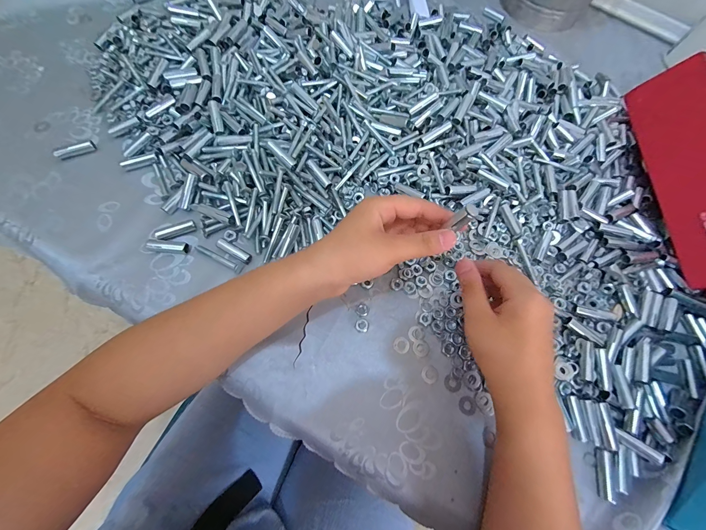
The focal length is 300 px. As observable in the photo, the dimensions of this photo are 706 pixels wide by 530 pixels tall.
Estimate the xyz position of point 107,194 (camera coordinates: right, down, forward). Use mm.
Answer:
(-277, -79, 334)

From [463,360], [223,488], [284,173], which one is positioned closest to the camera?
[463,360]

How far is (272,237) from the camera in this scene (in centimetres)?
32.1

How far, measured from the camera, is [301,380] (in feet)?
0.923

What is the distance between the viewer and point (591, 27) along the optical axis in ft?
1.830

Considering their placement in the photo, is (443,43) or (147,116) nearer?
(147,116)

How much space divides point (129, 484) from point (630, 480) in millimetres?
581

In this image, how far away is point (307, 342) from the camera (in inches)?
11.56

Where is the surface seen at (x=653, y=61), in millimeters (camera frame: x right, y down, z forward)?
(531, -359, 525)

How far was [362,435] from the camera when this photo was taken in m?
0.269

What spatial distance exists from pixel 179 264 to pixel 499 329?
0.312 metres

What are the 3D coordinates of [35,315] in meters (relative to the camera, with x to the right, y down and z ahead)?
(-1.028, 0.163, 0.961)

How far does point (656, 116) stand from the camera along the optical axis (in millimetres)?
400

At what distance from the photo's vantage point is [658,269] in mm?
351

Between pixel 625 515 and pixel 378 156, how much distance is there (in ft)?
1.384

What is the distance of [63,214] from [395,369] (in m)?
0.390

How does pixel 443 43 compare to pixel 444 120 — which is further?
pixel 443 43

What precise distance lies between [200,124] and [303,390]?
32.6cm

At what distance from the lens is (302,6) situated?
460mm

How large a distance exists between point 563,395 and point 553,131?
0.332 metres

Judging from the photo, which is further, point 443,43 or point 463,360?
point 443,43

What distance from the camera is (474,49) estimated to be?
1.444ft

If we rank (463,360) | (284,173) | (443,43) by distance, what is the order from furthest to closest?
(443,43) > (284,173) > (463,360)
